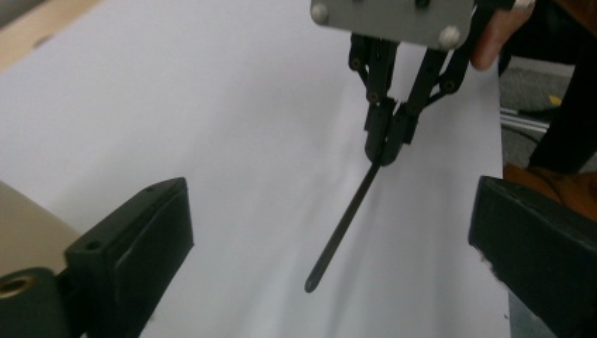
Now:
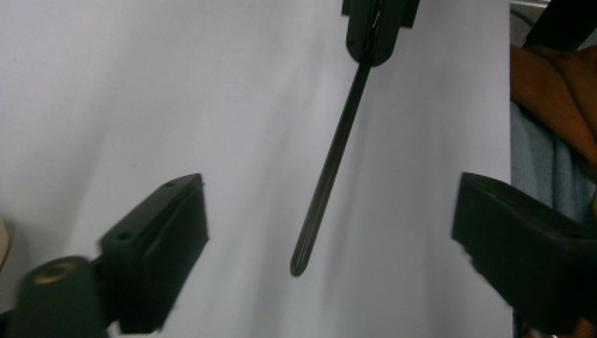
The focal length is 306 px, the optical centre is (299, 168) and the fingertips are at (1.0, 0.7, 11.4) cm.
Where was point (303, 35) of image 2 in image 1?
[338, 138]
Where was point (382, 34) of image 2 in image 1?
[389, 145]
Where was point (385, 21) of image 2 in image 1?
[391, 137]
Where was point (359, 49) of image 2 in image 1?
[373, 153]
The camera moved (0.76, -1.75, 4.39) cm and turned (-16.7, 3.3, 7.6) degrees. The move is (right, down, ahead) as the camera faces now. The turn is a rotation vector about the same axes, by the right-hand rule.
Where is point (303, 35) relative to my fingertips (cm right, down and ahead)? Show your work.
In image 1: (338, 138)
Lens distortion: small
Without the rotation = (338, 138) rotated by (16.7, -3.3, -7.6) degrees = (312, 39)
Parallax in x = 312 - 303 = 9 px, too small to triangulate
Estimated depth: about 20.8 cm
Right of the camera = (x - centre x) * depth / focal length = (303 - 299) * 20.8 / 306 = 0.3 cm
Down from the camera = (y - centre y) * depth / focal length = (35 - 168) * 20.8 / 306 = -9.0 cm
Offset = (right, down, depth) - fingertips = (0.3, -9.0, 20.8) - (1.0, 0.7, 11.4) = (-0.7, -9.7, 9.4) cm
Between the fingers? no
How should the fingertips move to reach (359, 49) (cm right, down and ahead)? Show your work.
In image 1: (373, 153)
Lens distortion: small
Without the rotation = (373, 153) rotated by (16.7, -3.3, -7.6) degrees = (350, 51)
Parallax in x = 350 - 359 = -9 px, too small to triangulate
Estimated depth: about 14.0 cm
Right of the camera = (x - centre x) * depth / focal length = (359 - 299) * 14.0 / 306 = 2.7 cm
Down from the camera = (y - centre y) * depth / focal length = (49 - 168) * 14.0 / 306 = -5.4 cm
Offset = (right, down, depth) - fingertips = (2.7, -5.4, 14.0) - (1.0, 0.7, 11.4) = (1.7, -6.1, 2.6) cm
Between the fingers? no
